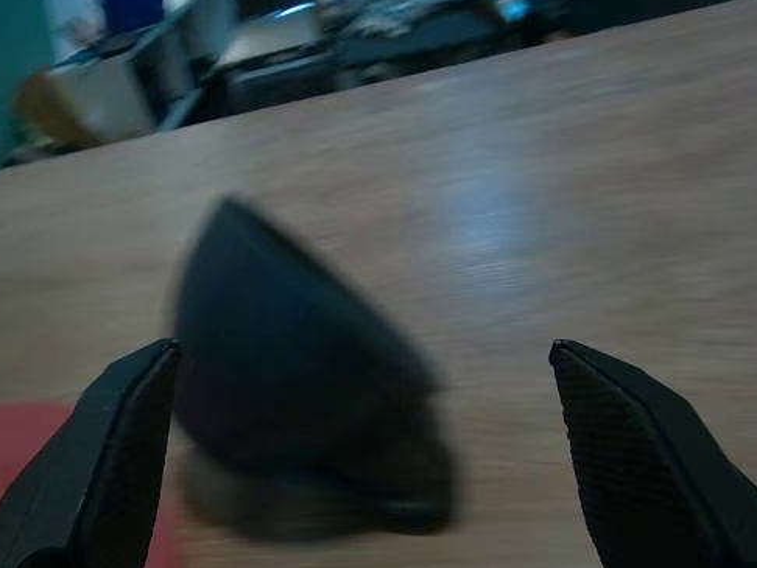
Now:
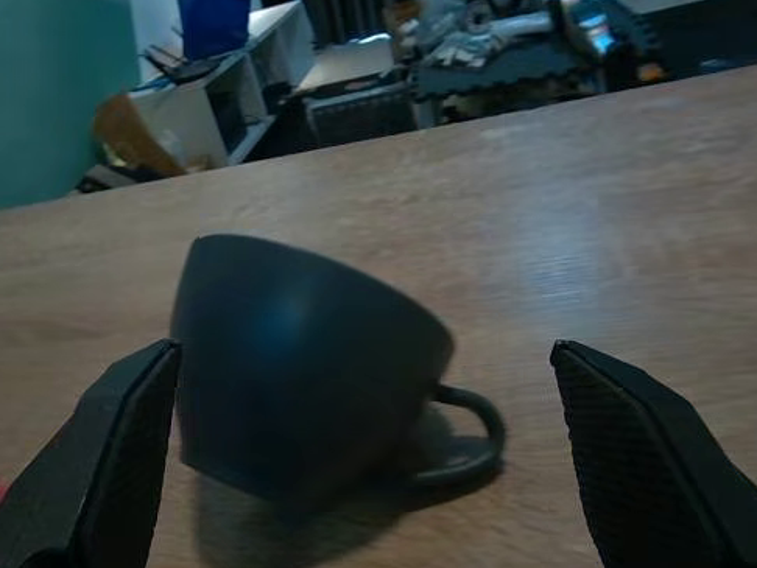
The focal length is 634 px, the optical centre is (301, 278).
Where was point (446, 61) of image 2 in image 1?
[369, 30]
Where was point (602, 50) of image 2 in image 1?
[518, 15]
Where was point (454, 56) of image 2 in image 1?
[376, 25]
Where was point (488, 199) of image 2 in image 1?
[433, 141]
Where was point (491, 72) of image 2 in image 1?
[414, 39]
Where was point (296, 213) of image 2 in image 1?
[258, 164]
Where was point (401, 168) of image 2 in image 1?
[350, 120]
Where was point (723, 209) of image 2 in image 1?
[630, 136]
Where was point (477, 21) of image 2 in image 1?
out of view
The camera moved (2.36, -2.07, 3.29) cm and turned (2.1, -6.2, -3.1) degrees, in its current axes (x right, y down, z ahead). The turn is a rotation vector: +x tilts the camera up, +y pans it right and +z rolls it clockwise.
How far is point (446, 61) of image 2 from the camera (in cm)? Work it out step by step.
Match in image 1: (369, 30)
Lens distortion: small
Without the rotation = (369, 30) rotated by (-2.1, 6.2, 3.1) degrees = (451, 58)
Disparity in x = 451 - 446 = 5 px, too small to triangulate
Depth ≈ 160.6 cm
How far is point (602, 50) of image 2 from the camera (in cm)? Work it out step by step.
Match in image 1: (518, 15)
Lens distortion: small
Without the rotation = (518, 15) rotated by (-2.1, 6.2, 3.1) degrees = (608, 45)
Disparity in x = 608 - 602 = 6 px, too small to triangulate
Depth ≈ 133.6 cm
